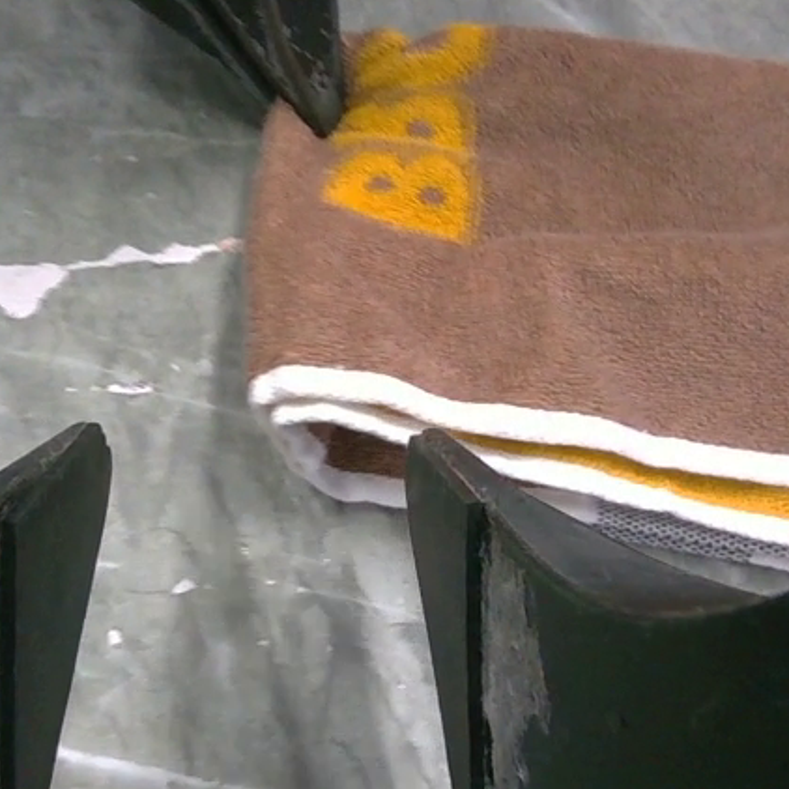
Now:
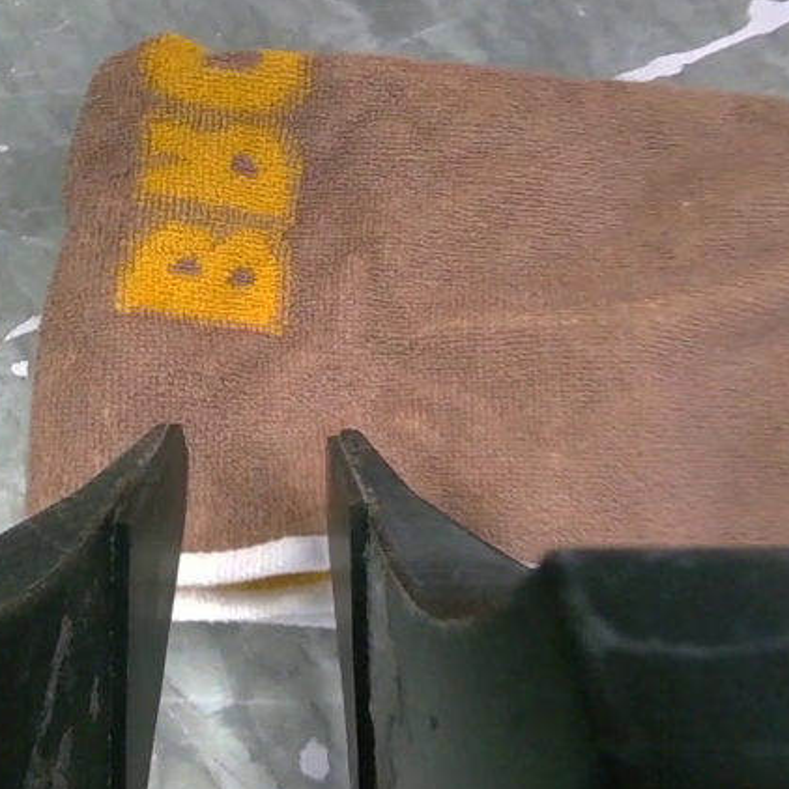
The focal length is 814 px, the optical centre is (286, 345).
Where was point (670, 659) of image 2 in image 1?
on the gripper
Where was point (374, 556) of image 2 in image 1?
on the gripper
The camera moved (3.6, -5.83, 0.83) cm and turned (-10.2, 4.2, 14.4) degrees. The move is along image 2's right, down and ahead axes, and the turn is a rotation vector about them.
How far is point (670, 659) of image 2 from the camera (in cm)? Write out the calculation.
Same point in image 1: it moves with the camera, so can't triangulate
Depth ≈ 3.1 cm
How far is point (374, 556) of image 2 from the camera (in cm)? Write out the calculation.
Same point in image 1: it moves with the camera, so can't triangulate
Depth ≈ 8.7 cm
